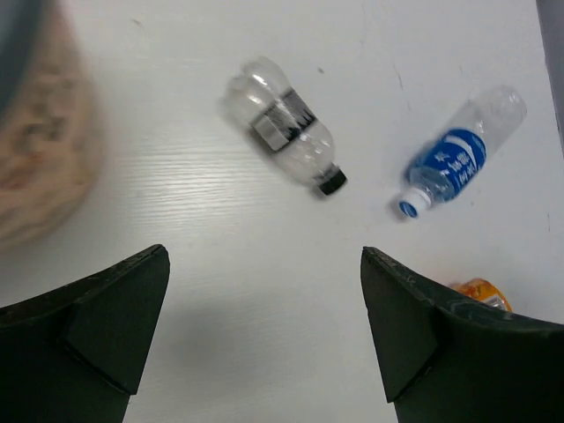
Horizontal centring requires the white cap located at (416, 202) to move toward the left.
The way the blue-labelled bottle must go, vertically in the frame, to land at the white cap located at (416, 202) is down.
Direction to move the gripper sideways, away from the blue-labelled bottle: left.
